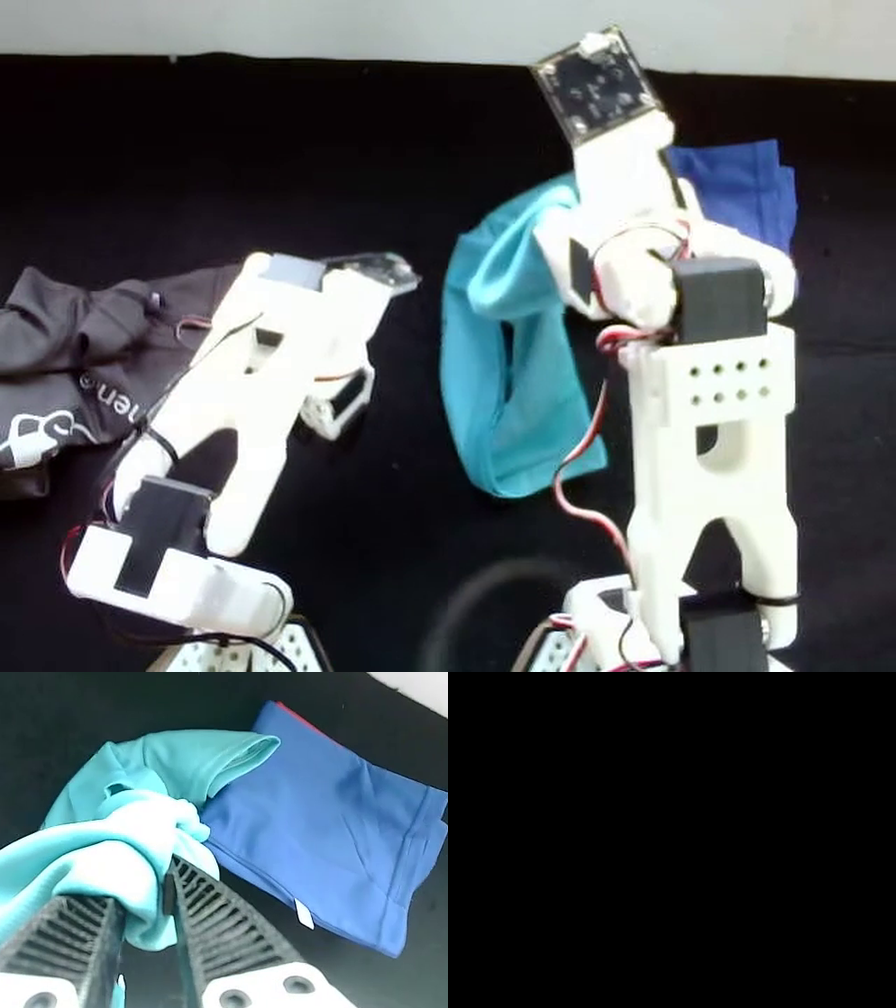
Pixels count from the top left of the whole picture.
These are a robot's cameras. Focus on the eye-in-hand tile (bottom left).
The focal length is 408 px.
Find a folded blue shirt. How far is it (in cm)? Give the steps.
Position in the image: (333, 842)
Opposite edges: (235, 779), (423, 880)
Size in the image = sqrt((423 - 235)^2 + (880 - 779)^2) = 213 px
Real size: about 17.2 cm
Depth = focal length * real size / size in the image = 408 * 17.2 / 213 = 32.9 cm
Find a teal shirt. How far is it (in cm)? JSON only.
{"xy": [125, 842], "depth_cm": 12.3}
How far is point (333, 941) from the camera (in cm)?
33.9
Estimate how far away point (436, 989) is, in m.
0.344
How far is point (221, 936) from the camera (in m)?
0.091
